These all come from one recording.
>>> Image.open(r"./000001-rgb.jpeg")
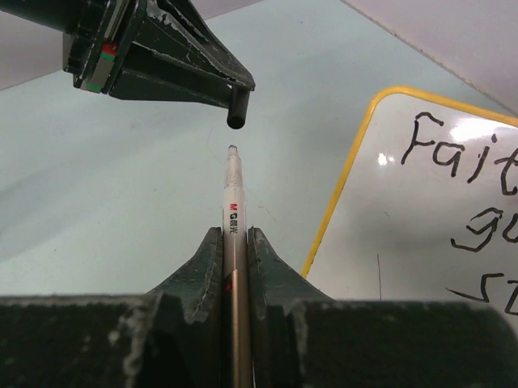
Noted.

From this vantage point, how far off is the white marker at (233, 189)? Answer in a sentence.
The camera is 153 millimeters from the white marker at (233, 189).
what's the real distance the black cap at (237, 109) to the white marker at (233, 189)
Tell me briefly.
Somewhere around 82 millimeters.
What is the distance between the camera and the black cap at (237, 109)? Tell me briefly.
217 millimeters, roughly.
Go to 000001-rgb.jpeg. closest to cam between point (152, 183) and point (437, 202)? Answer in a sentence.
The nearer one is point (437, 202).
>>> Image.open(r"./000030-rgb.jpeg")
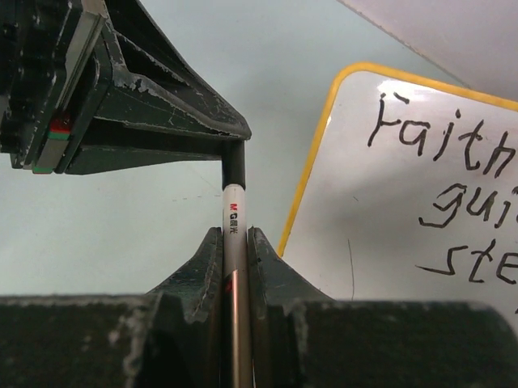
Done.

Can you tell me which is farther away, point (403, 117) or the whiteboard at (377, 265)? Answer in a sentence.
The whiteboard at (377, 265) is deeper.
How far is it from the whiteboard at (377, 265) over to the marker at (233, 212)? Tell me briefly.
Around 185 millimeters.
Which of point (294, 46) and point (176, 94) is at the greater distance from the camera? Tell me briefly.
Point (294, 46), by depth.
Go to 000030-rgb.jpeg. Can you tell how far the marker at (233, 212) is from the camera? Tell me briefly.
Approximately 142 millimeters.
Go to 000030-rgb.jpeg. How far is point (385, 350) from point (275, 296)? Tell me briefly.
Approximately 46 millimeters.
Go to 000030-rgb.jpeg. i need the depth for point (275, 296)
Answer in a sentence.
It's roughly 77 millimeters from the lens.
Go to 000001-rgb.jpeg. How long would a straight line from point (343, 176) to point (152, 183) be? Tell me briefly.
Close to 234 millimeters.
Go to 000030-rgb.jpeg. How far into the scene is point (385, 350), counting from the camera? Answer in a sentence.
Its depth is about 32 millimeters.
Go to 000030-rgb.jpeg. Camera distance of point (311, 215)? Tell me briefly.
Close to 276 millimeters.
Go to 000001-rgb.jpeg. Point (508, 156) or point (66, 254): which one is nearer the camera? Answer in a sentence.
I'd say point (508, 156).
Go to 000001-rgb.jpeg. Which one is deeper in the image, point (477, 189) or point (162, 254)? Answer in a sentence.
That's point (162, 254).
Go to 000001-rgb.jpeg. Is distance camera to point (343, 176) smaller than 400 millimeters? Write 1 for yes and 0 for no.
1
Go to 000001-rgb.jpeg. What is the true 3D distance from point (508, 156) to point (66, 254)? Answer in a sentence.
The distance is about 399 millimeters.
